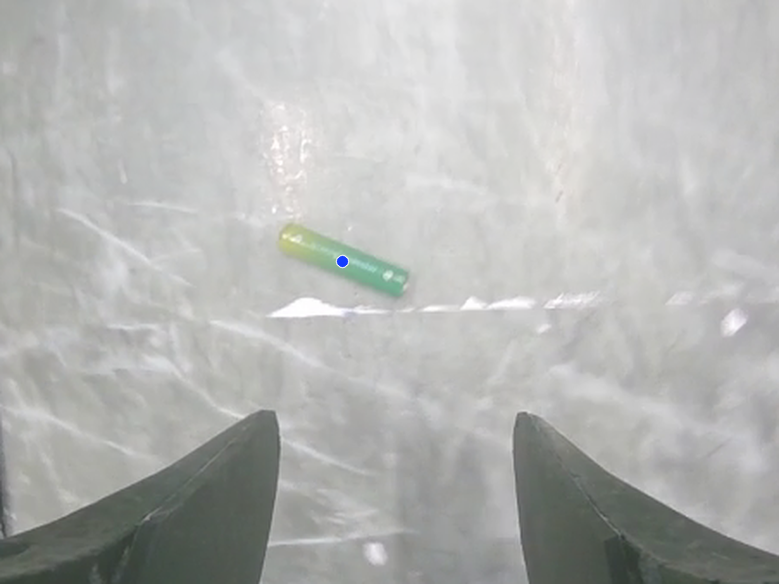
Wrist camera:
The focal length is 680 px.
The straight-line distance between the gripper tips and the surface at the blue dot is 0.088 m.
